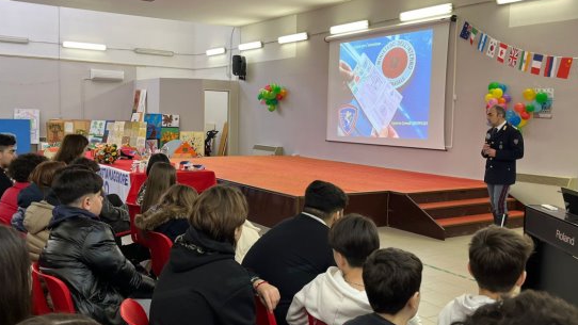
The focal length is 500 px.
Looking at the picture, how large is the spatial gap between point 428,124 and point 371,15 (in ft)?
8.04

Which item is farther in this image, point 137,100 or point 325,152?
point 137,100

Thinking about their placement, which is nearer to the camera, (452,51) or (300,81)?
(452,51)

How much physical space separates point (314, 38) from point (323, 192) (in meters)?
8.54

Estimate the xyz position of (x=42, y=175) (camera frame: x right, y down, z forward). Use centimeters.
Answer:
(-158, 8, 321)

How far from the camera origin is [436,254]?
5.10m

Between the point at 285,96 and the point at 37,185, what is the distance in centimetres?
844

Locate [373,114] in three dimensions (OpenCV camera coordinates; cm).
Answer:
(156, -88, 907)

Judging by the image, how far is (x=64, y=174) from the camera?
2311 mm

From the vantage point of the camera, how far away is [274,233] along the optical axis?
227 cm

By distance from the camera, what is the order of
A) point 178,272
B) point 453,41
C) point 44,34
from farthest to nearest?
point 44,34 > point 453,41 > point 178,272

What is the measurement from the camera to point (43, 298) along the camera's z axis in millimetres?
2177

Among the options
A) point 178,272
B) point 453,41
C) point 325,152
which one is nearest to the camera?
point 178,272

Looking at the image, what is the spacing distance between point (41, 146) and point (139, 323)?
1237cm

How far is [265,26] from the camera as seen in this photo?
39.1 feet

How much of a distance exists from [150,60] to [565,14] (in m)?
11.1

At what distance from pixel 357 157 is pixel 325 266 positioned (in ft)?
24.6

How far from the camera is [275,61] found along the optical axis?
38.2 ft

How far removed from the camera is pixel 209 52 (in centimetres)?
1391

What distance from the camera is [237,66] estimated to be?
1246cm

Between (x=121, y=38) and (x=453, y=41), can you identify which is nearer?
(x=453, y=41)

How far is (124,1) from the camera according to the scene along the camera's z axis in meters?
9.76

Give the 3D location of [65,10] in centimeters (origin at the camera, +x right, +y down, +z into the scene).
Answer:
(-589, -402, 1312)
